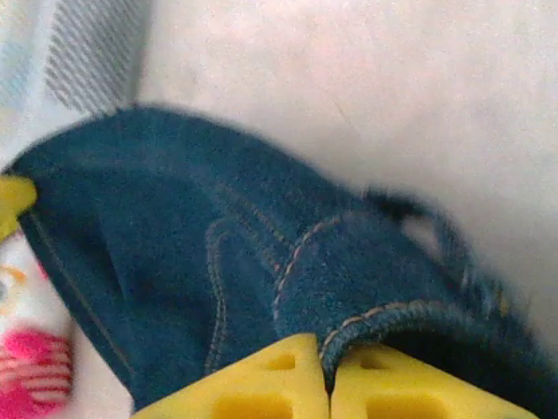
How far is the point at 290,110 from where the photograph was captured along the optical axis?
351 millimetres

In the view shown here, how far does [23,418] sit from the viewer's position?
0.547 m

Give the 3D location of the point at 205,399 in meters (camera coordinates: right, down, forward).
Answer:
(-0.009, 0.025, 0.072)

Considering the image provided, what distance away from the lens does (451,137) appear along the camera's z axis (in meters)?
0.246

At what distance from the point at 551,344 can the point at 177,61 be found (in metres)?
0.413

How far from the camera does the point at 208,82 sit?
0.447 meters

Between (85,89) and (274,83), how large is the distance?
0.239 m

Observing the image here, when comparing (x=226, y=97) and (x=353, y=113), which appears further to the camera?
(x=226, y=97)

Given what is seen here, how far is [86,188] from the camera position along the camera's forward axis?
1.192 ft

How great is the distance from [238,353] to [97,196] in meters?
0.144

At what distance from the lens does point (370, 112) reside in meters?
0.291

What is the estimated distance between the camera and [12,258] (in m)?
0.552

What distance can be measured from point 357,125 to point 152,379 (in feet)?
0.659

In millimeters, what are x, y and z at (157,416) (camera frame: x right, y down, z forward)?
(-15, 25, 68)

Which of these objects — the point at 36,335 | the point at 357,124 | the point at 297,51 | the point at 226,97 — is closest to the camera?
the point at 357,124

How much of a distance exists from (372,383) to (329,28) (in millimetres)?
292

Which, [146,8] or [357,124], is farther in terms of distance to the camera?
[146,8]

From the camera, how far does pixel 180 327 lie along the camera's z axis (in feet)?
1.091

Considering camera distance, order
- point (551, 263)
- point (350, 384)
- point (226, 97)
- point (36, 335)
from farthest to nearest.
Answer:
point (36, 335), point (226, 97), point (551, 263), point (350, 384)

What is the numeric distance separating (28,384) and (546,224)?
1.699 feet

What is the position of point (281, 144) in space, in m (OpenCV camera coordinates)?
(0.002, -0.044, 0.356)

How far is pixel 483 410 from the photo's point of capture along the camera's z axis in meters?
0.065

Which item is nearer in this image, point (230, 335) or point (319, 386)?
point (319, 386)
